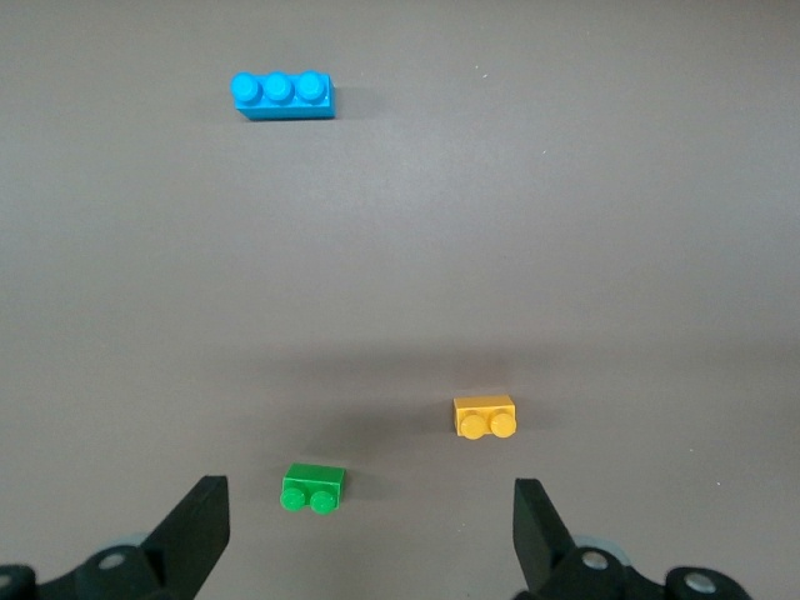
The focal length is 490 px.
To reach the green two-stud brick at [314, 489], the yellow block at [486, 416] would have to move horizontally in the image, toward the left.
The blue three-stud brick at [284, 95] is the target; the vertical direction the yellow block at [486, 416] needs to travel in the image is up.
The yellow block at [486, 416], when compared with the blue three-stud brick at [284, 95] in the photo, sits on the right.
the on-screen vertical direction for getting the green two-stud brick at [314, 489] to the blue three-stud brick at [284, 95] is up
